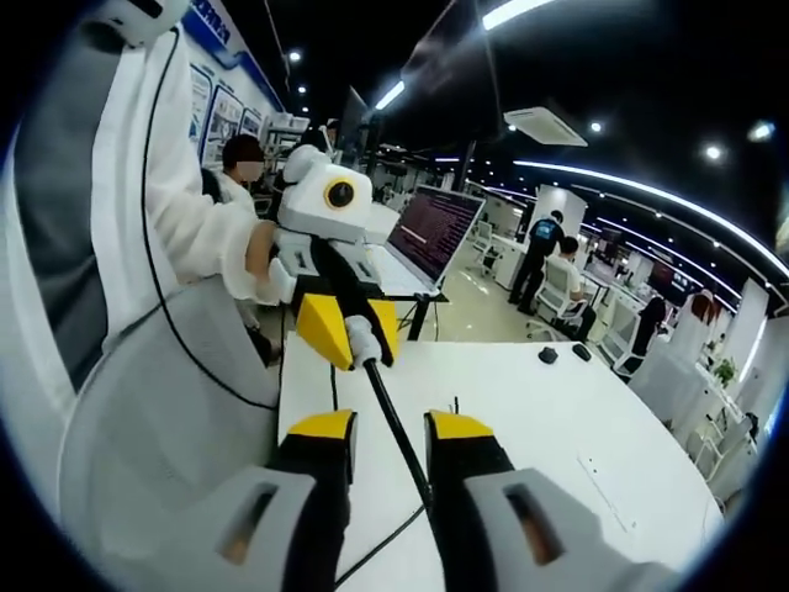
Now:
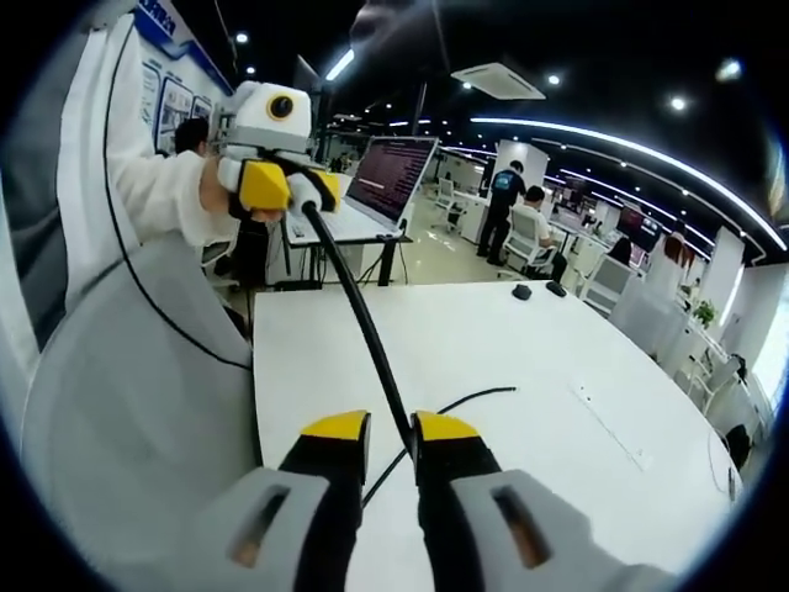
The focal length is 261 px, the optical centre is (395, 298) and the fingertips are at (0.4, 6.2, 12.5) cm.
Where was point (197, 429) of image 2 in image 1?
[221, 465]
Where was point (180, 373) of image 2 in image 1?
[209, 412]
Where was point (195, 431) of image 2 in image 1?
[219, 466]
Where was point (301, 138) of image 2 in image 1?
[357, 228]
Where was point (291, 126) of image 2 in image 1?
[348, 216]
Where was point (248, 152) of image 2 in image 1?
[301, 240]
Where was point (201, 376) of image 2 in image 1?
[229, 417]
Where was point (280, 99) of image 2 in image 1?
[340, 185]
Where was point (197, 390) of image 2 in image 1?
[225, 430]
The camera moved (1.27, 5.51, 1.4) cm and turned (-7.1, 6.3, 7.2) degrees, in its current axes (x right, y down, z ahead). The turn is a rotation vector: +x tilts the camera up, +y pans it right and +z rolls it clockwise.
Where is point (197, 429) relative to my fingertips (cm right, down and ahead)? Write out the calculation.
Match in image 1: (221, 465)
Lens distortion: too large to triangulate
Estimated depth ≈ 19.3 cm
Right of the camera ≈ -21.3 cm
Down from the camera ≈ 14.2 cm
From the fingertips = (right, down, depth) − fingertips = (-21.3, 14.2, 19.3) − (0.4, 6.2, 12.5) = (-21.7, 8.0, 6.8) cm
If I closed now, would that point be between the fingertips? no
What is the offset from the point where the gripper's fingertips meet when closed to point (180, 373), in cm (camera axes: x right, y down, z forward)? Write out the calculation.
Match in image 1: (209, 412)
Lens distortion: too large to triangulate
Estimated depth ≈ 20.5 cm
Right of the camera ≈ -23.6 cm
Down from the camera ≈ 8.3 cm
From the fingertips = (right, down, depth) − fingertips = (-23.6, 8.3, 20.5) − (0.4, 6.2, 12.5) = (-24.0, 2.1, 8.0) cm
If I closed now, would that point be between the fingertips? no
